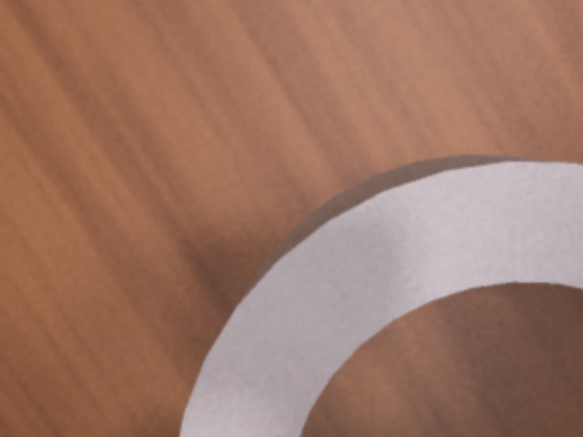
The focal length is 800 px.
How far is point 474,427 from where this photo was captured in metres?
0.174

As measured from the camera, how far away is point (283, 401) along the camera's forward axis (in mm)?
127

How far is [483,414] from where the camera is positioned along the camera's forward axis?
174 millimetres

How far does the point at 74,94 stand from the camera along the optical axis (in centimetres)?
17.2

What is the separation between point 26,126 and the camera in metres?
0.174

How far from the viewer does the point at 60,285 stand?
177 mm

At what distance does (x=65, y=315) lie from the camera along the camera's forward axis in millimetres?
177

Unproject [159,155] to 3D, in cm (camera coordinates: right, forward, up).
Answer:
(-2.8, 17.3, 1.3)

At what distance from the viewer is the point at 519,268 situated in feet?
0.402

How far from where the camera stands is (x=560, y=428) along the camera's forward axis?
0.569ft
